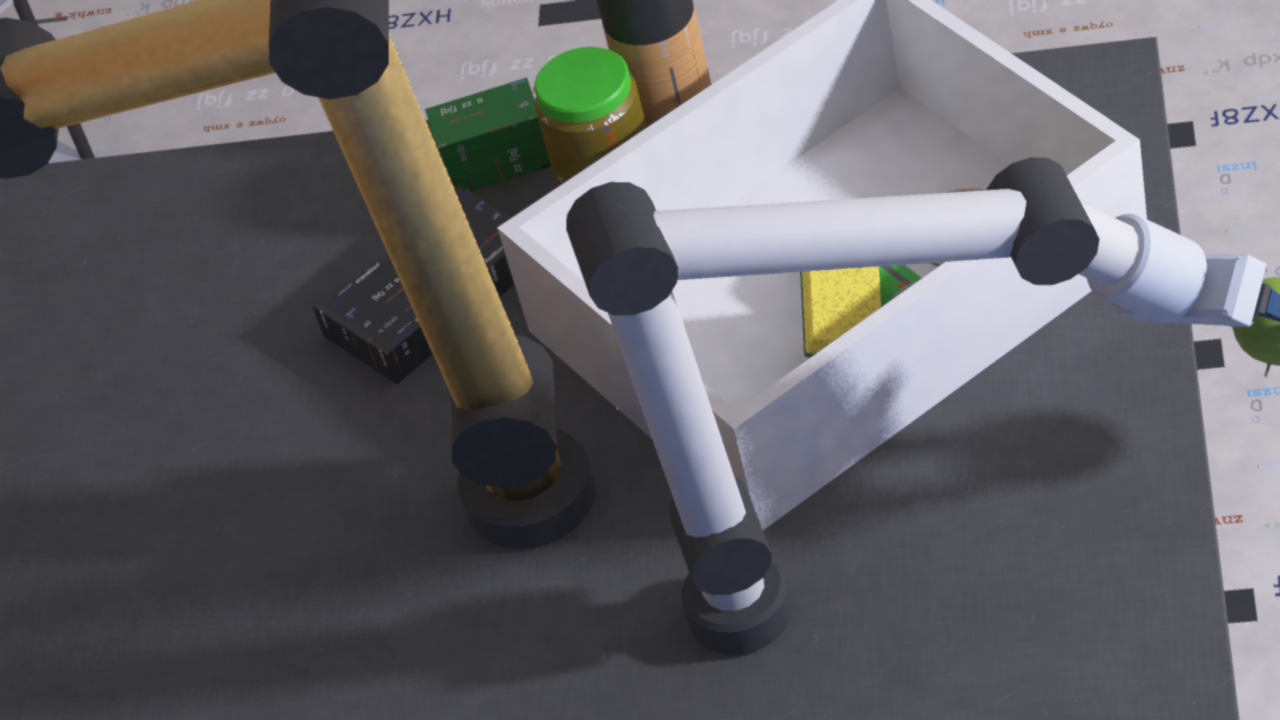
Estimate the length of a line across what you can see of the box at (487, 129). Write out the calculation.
Real size: about 7.7 cm
Edge pixels: (476, 93), (503, 180)
Size in pixels = sqrt((503 - 476)^2 + (180 - 93)^2) = 91 px
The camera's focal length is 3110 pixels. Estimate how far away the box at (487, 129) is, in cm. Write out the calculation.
Distance = focal length * real size / size in pixels = 3110 * 7.7 / 91 = 263.2 cm
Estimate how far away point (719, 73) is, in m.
3.933
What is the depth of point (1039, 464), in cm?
233.2
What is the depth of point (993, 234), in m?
2.054
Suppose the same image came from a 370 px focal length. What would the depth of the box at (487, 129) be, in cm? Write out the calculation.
Distance = focal length * real size / size in pixels = 370 * 7.7 / 91 = 31.3 cm
